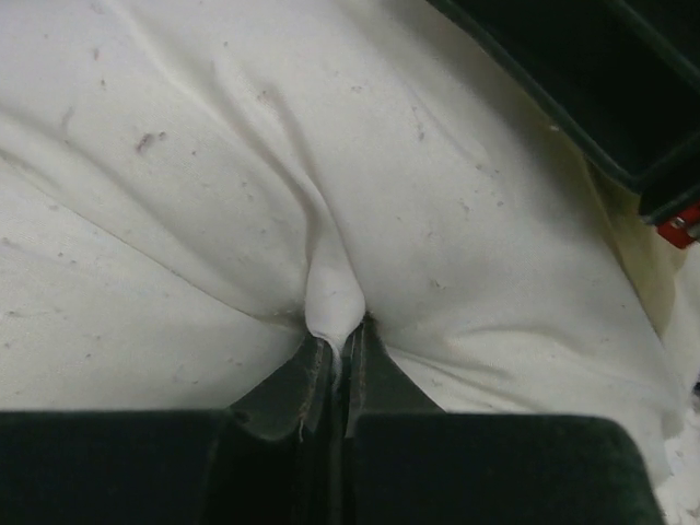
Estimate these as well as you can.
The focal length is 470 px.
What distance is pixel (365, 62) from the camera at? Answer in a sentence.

I'd say 0.121 meters.

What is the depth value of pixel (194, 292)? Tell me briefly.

About 0.128 meters.

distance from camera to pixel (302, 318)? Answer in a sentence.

That's 0.134 meters.

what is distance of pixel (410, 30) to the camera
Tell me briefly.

About 0.121 meters.

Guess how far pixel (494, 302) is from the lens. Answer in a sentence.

Pixel (494, 302) sits about 0.129 meters away.

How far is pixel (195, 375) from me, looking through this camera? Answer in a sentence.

The camera is 0.125 meters from pixel (195, 375).

